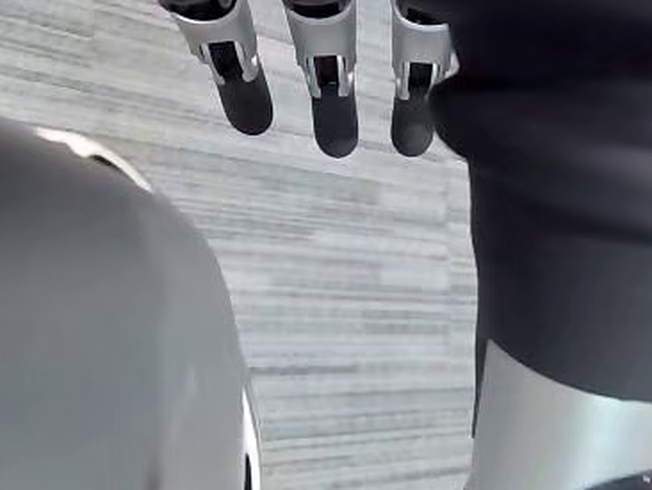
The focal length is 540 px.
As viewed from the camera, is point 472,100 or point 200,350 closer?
point 472,100

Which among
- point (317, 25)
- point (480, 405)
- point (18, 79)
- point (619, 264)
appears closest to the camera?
point (619, 264)

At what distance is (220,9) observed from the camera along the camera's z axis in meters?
0.129

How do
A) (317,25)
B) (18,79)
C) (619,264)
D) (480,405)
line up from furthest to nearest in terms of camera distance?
1. (18,79)
2. (317,25)
3. (480,405)
4. (619,264)

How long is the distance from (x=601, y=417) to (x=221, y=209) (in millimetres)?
547

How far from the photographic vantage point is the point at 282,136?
629 millimetres

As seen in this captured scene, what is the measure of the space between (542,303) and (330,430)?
22.58 inches

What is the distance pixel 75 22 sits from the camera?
1.867ft

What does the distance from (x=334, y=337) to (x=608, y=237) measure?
1.883 ft

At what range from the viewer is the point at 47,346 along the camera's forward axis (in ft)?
0.408

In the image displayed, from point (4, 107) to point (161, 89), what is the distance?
12.9 centimetres

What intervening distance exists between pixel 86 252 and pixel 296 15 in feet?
0.240

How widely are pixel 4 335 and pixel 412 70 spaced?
9.9 cm

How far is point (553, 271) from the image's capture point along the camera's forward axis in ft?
0.204

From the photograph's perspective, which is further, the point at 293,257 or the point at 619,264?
the point at 293,257

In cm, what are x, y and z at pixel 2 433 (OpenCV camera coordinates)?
(-5.9, 3.5, 11.6)

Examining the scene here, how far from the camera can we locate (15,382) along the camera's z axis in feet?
0.391

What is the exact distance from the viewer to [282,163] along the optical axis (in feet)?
2.049

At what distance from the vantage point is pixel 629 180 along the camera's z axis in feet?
0.165

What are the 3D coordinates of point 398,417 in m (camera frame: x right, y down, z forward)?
(0.085, 0.202, 0.634)

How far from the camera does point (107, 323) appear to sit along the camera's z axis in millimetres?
136

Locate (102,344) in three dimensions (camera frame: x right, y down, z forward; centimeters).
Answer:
(-4.8, 2.2, 13.4)

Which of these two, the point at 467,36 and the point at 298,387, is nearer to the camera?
the point at 467,36
